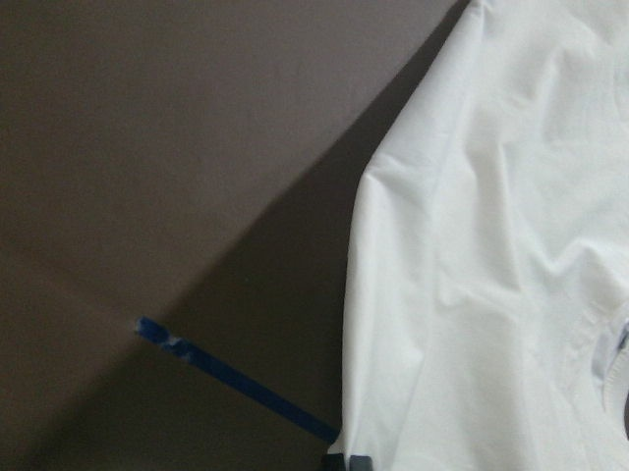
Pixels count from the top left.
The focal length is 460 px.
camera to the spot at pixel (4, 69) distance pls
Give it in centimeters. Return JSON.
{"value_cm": 21.4}
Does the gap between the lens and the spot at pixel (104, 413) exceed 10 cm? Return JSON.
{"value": true}
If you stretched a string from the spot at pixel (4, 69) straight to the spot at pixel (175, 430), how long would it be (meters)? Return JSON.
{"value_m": 0.205}
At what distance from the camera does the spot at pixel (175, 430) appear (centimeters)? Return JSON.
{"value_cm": 25.7}
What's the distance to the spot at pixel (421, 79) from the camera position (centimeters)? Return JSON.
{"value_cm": 29.4}
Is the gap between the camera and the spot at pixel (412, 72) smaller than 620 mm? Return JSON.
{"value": true}
